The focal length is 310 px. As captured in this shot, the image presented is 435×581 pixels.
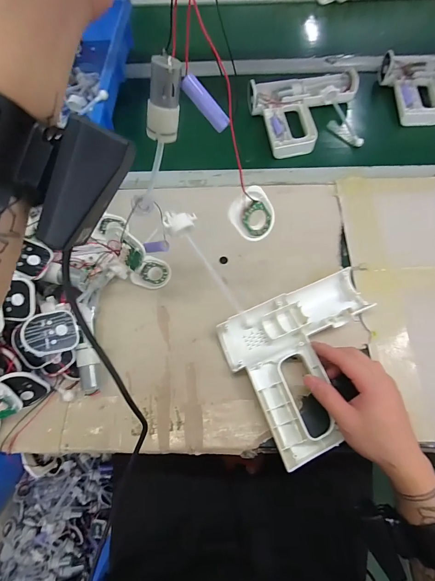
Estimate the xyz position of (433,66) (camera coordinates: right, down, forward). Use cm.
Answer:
(47.0, -48.8, 68.0)

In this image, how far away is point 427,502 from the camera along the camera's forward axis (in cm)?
29.8

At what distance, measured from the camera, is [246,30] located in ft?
3.328

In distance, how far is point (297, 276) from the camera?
0.478 metres

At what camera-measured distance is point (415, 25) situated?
1022 millimetres

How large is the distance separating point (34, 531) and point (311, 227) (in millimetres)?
1110

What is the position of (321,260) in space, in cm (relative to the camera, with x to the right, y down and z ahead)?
(15.9, -4.5, 47.7)

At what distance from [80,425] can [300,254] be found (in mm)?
380

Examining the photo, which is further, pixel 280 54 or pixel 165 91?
pixel 280 54

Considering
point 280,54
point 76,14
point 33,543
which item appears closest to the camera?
point 76,14

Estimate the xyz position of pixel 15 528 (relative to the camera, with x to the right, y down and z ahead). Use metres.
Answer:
(-0.624, 0.733, 0.964)

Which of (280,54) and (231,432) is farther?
(280,54)

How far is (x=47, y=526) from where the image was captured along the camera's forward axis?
890 millimetres

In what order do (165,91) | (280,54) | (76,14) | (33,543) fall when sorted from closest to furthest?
(76,14) → (165,91) → (33,543) → (280,54)

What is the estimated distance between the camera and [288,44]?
3.289 feet

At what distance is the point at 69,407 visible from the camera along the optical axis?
39.0cm

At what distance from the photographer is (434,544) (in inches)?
11.53

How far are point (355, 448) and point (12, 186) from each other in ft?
1.201

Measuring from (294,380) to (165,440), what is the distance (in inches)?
6.88

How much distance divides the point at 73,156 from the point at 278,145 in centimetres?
49.8

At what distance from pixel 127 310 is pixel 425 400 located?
22.57 inches

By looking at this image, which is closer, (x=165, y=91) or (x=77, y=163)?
(x=77, y=163)

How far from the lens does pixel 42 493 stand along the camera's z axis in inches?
36.56
